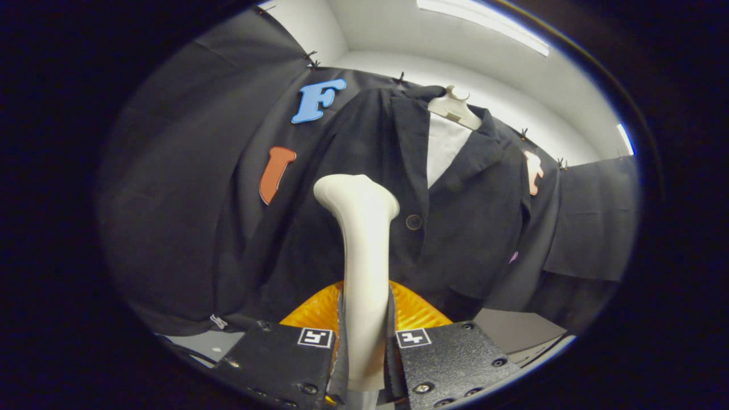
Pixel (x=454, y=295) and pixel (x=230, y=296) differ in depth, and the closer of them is pixel (x=454, y=295).
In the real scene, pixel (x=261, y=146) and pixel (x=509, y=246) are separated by 965 millimetres, point to point.
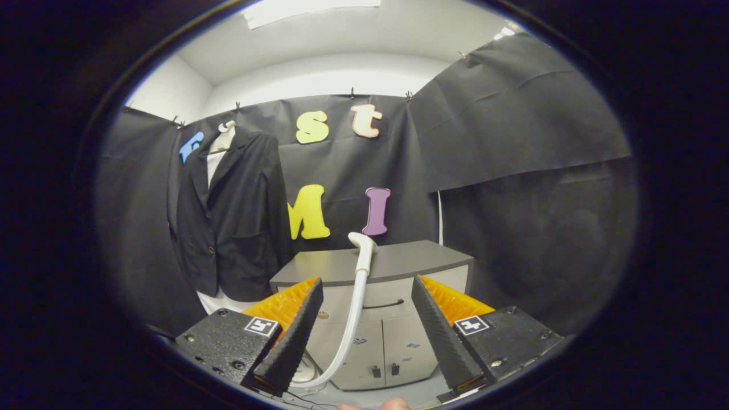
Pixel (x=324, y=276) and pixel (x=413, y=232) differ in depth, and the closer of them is pixel (x=324, y=276).
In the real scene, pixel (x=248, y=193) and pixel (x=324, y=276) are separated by 352 millimetres, point to point.
